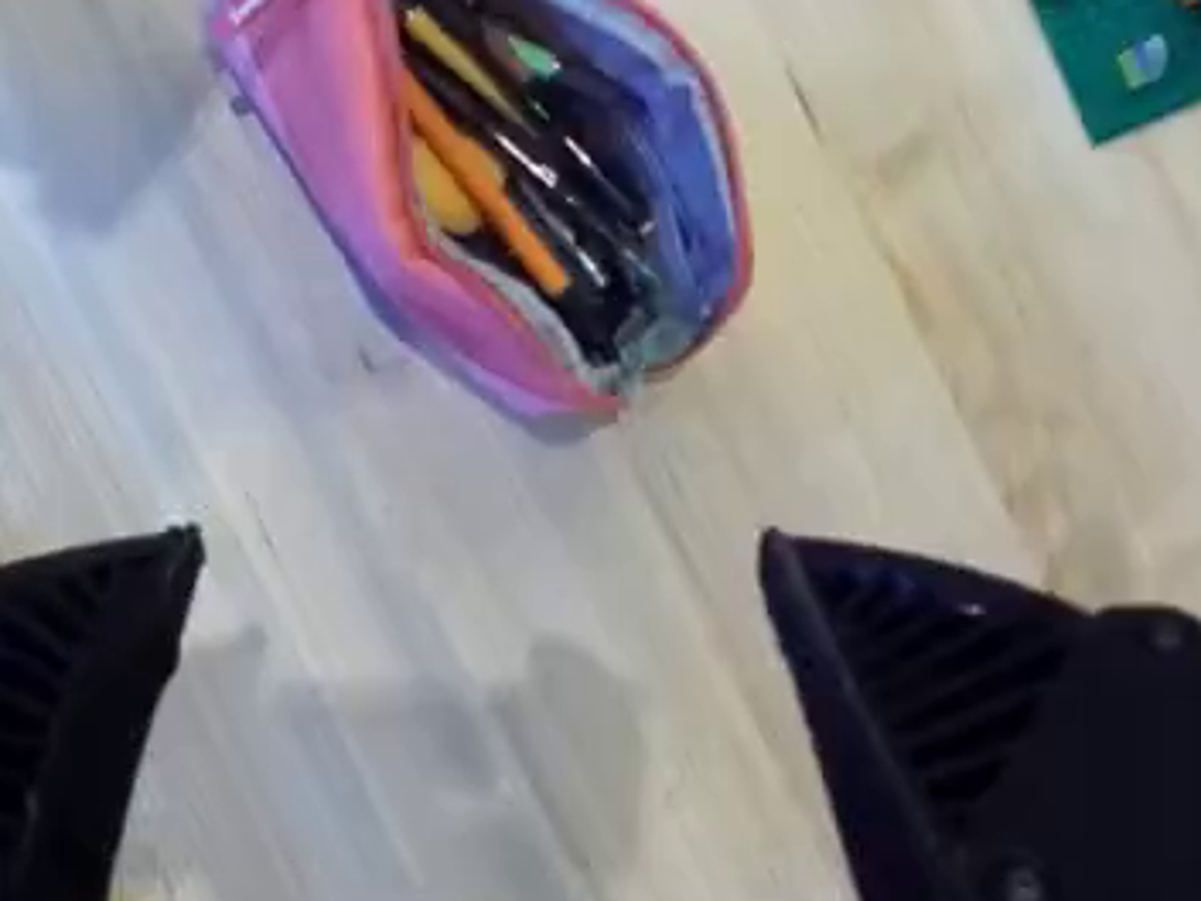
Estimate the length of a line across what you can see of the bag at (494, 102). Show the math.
True span ≈ 12.6 cm
Edges: (328, 227), (631, 0)
Apparent span = √((631 − 328)² + (227 − 0)²) = 379 px
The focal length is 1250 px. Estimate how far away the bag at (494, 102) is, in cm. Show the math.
Depth = focal length × true span ÷ apparent span = 1250 × 12.6 ÷ 379 = 41.6 cm
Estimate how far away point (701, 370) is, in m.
0.496
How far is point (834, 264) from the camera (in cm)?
51.0
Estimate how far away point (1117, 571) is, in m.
0.521
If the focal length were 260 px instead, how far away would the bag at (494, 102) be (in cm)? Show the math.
Depth = focal length × true span ÷ apparent span = 260 × 12.6 ÷ 379 = 8.6 cm
